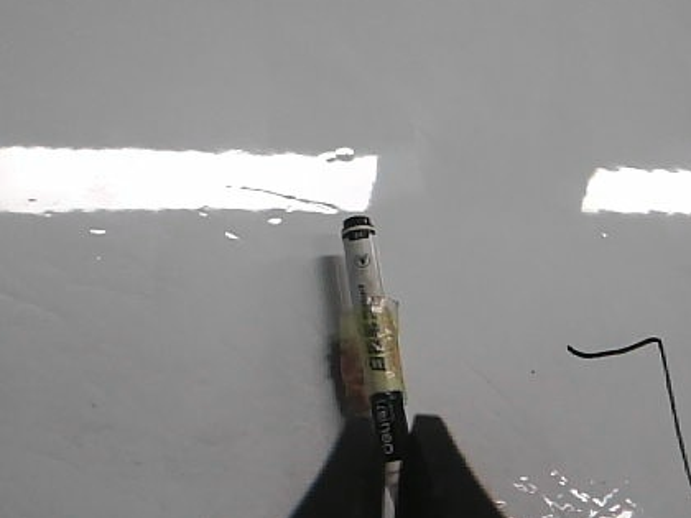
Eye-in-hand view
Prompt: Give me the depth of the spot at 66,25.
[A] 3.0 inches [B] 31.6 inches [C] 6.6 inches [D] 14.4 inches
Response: [D] 14.4 inches

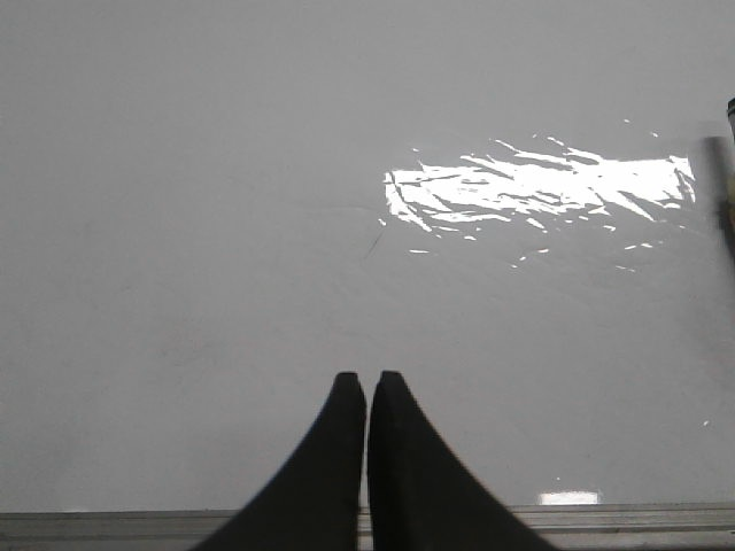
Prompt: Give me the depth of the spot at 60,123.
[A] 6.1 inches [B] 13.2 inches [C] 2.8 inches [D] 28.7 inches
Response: [B] 13.2 inches

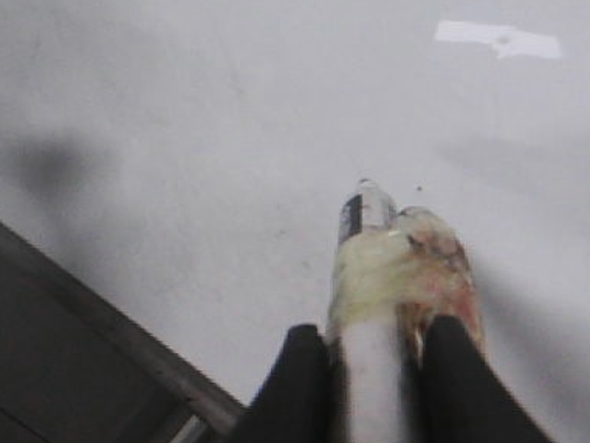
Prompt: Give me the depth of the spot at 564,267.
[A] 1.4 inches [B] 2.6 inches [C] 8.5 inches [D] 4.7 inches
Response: [C] 8.5 inches

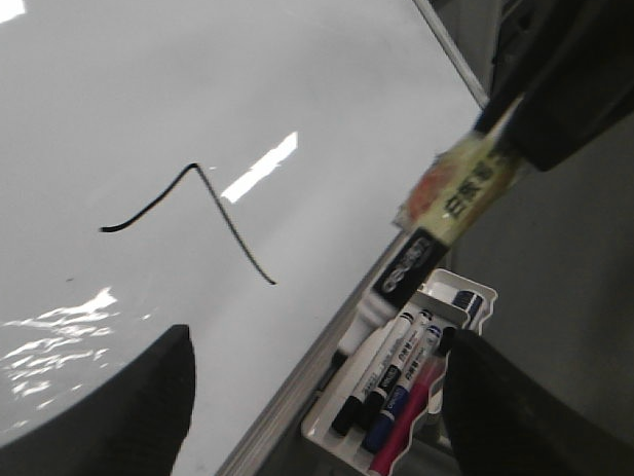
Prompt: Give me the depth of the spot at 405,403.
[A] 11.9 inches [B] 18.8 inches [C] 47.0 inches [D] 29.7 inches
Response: [B] 18.8 inches

